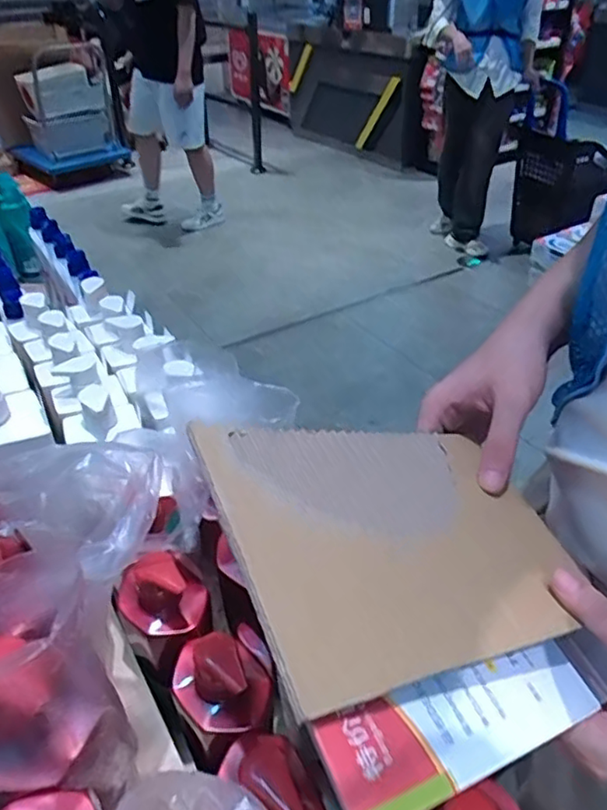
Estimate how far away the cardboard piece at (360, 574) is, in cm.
34.2
